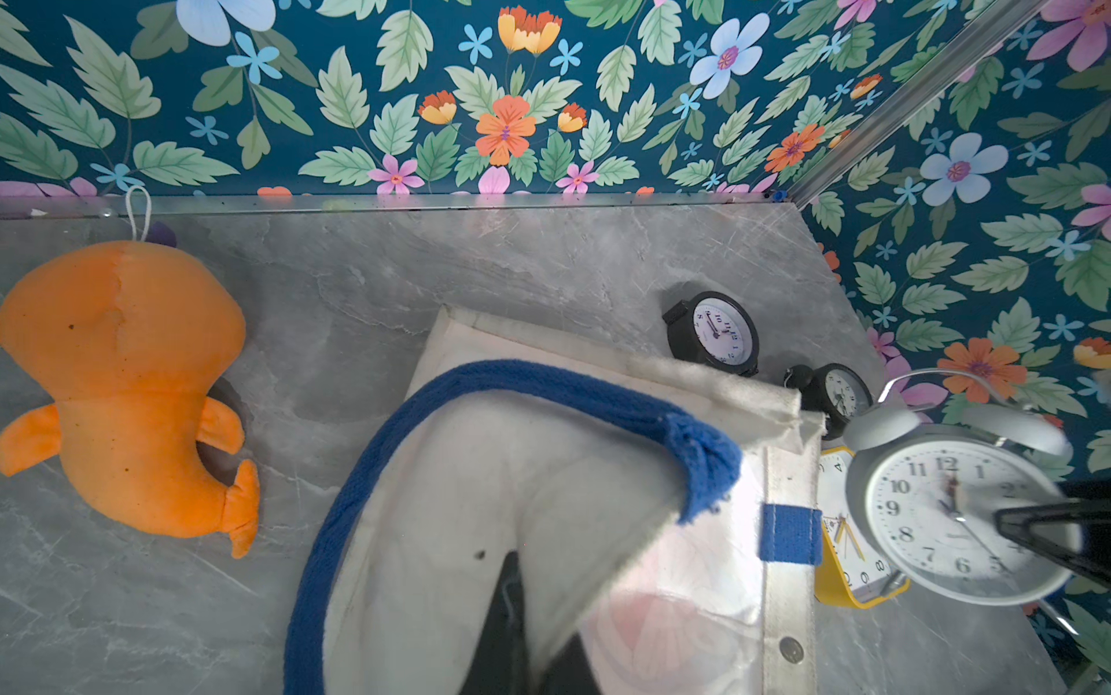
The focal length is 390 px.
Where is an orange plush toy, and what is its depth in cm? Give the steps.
Location: (126, 386)
Edges: (130, 241), (130, 526)
Apparent span = 526 - 241 = 285 px
Physical span ≈ 18.4 cm
Depth = focal length · physical span / apparent span = 390 · 18.4 / 285 = 25.2 cm
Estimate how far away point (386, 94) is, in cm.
37.9
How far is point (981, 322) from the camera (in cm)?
54.2
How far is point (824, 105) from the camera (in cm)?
56.1
